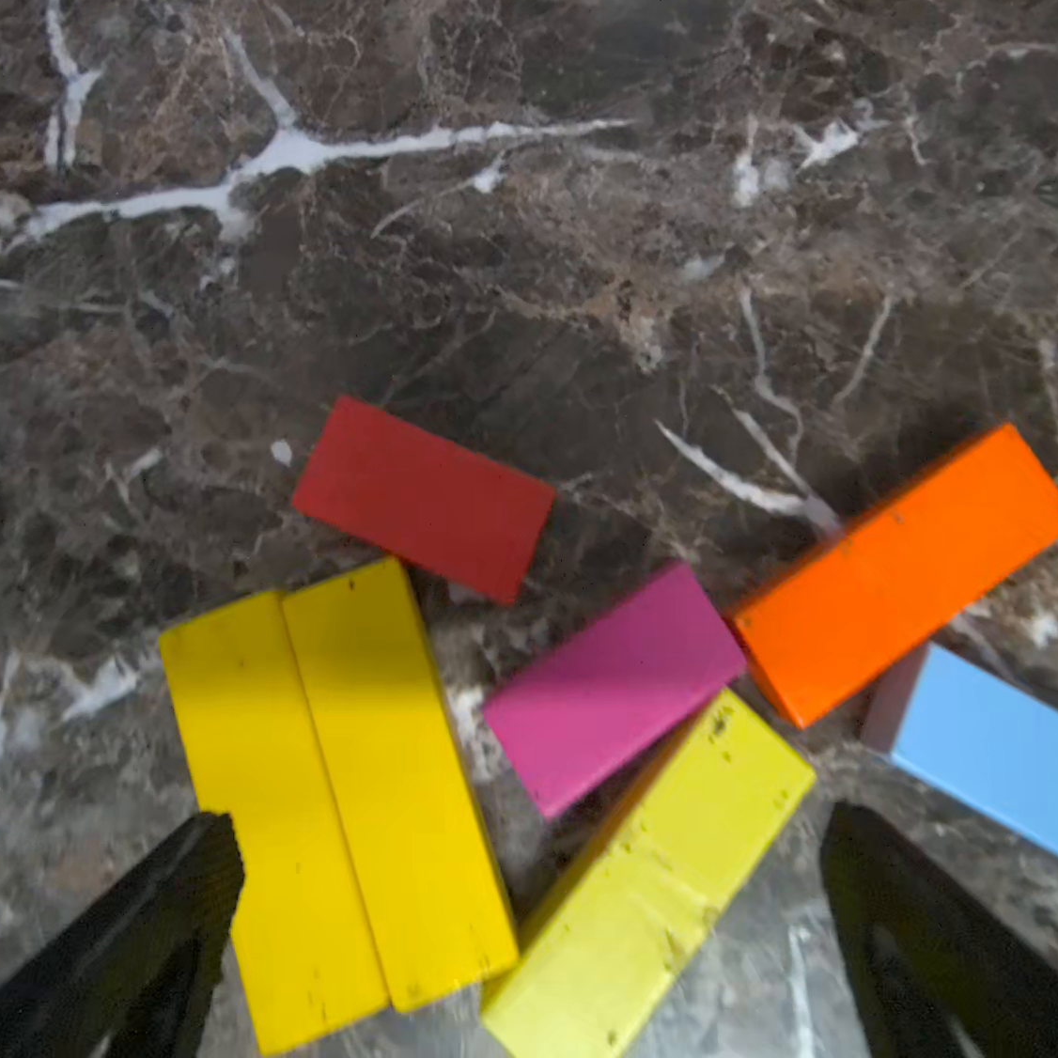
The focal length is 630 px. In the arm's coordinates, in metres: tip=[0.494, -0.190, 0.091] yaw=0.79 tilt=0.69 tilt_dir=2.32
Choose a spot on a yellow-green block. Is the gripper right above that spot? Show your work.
Yellow-green block: pixel (650, 869)
Spot straight below the gripper: (513, 758)
Error right in the image ≈ 0.032 m
Error up in the image ≈ -0.023 m
Image right, in the arm's axes = (cos(yaw), sin(yaw)) = (cos(0.79), sin(0.79)) = (0.704, 0.710)
Image up, in the arm's axes = (-sin(yaw), cos(yaw)) = (-0.710, 0.704)
Move = error right × image right + error up × image up = 0.032 × (0.704, 0.710) + (-0.023) × (-0.710, 0.704) = (0.039, 0.007) m
Goal = tip + move = (0.494, -0.190) + (0.039, 0.007) = (0.533, -0.183) m
Distance to move = √(0.039² + 0.007²) = 0.040 m
Lined up (within 0.02 m)? 0.040 ≥ 0.02, so no
